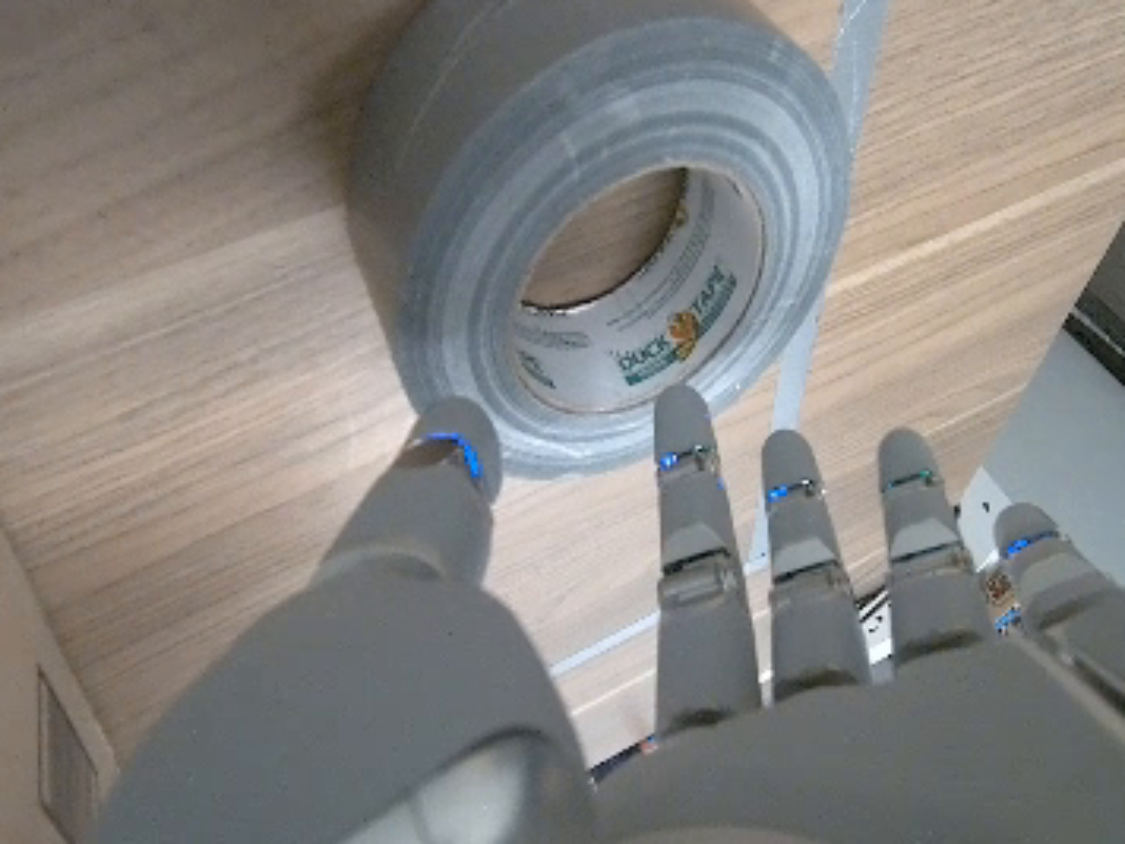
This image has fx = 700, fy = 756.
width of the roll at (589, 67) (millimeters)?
The roll at (589, 67) is approximately 135 mm in width.

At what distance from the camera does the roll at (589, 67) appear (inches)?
The roll at (589, 67) sits 5.7 in from the camera.

